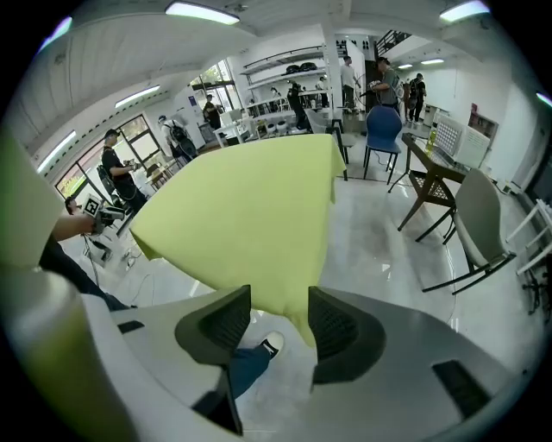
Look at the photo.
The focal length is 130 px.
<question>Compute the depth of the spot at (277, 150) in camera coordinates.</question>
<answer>around 49 centimetres</answer>
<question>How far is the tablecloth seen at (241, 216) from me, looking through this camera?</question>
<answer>around 28 centimetres</answer>
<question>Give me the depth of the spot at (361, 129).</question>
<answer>around 293 centimetres</answer>
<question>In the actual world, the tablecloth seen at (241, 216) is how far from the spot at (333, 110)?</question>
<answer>around 377 centimetres</answer>
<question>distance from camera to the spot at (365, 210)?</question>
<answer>around 132 centimetres</answer>
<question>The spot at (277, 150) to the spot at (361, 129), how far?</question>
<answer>around 423 centimetres</answer>
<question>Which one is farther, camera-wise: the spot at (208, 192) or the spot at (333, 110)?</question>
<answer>the spot at (333, 110)</answer>
